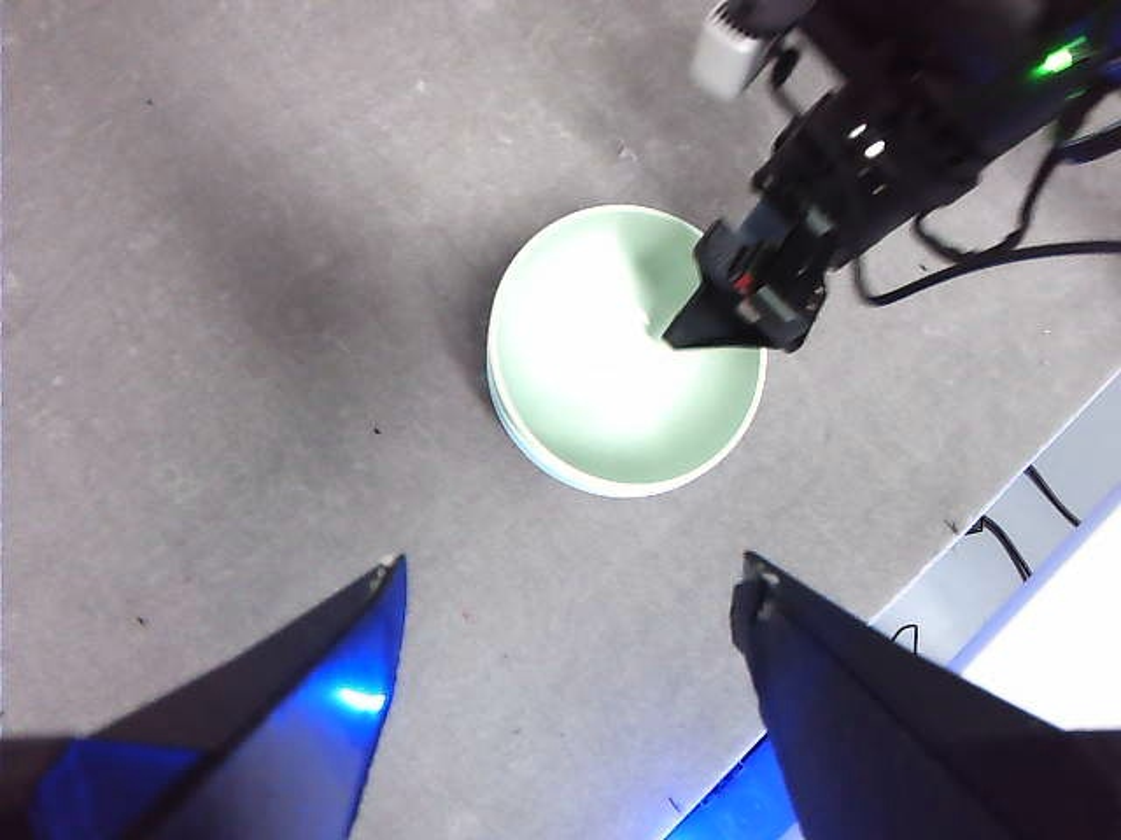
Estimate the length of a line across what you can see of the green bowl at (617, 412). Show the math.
Real size ≈ 14.4 cm
Edges: (545, 227), (684, 482)
Size in pixels = √((684 - 545)² + (482 - 227)²) = 290 px
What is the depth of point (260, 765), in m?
0.082
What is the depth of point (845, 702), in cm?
9.2
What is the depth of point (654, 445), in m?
0.426
